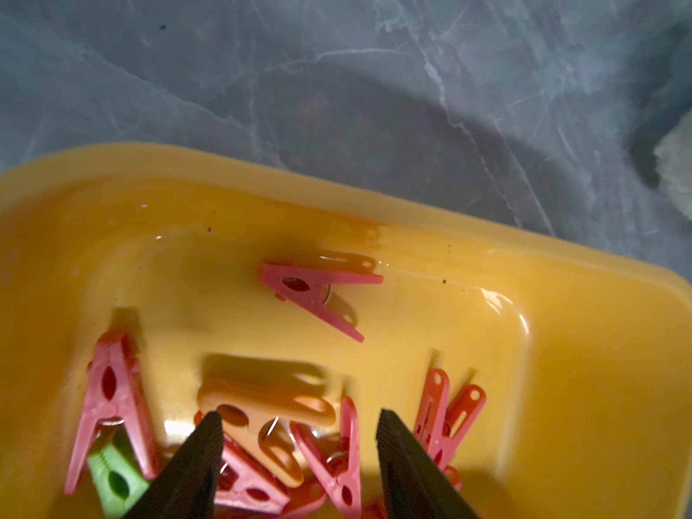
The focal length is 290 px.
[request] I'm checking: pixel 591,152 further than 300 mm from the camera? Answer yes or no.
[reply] No
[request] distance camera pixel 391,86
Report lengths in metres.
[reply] Around 0.144 m
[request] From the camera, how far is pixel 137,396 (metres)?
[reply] Around 0.104 m
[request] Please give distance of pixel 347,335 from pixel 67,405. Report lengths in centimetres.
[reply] Around 11.5 cm
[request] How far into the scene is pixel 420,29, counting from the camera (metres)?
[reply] Around 0.147 m
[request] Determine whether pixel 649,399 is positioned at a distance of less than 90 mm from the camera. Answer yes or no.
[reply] No
